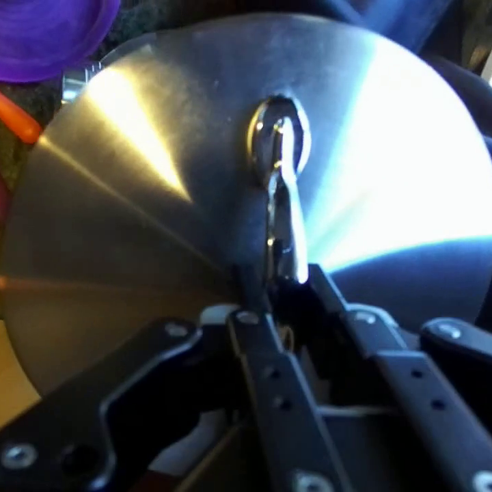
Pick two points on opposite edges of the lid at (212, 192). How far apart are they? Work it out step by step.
Actual size ≈ 16.5 cm
Edges: (6, 228), (485, 146)
Size in the image = √((485 − 6)² + (228 − 146)²) = 486 px
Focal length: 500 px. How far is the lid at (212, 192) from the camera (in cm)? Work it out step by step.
Depth = focal length × actual size / size in the image = 500 × 16.5 / 486 = 17.0 cm
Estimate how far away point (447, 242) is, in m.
0.18
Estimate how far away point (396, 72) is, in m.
0.16
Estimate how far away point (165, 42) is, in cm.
15.0
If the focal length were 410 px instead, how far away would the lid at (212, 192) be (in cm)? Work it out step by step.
Depth = focal length × actual size / size in the image = 410 × 16.5 / 486 = 13.9 cm
